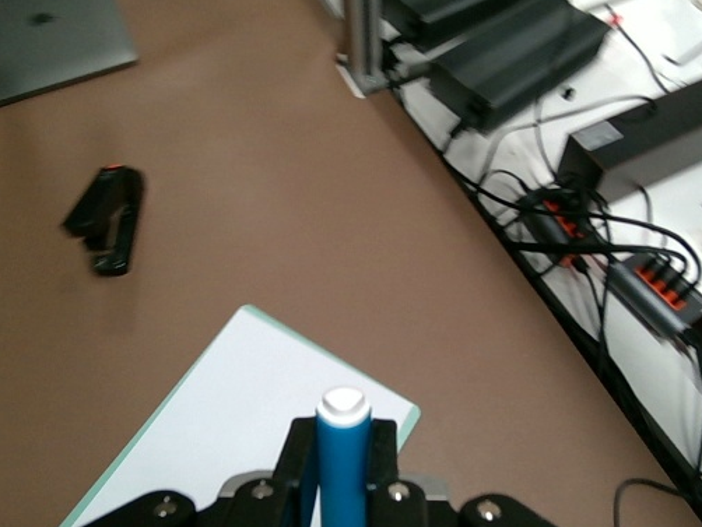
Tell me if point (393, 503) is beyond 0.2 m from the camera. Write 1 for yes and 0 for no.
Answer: 0
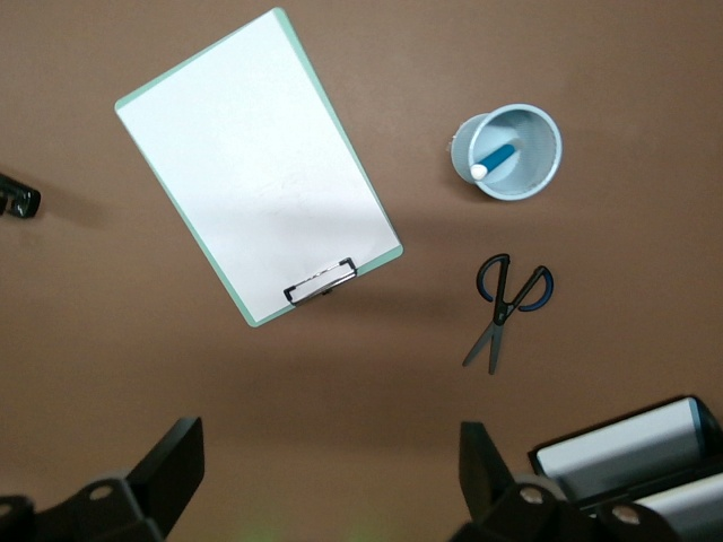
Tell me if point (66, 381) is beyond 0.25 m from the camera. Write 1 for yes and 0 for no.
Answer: 1
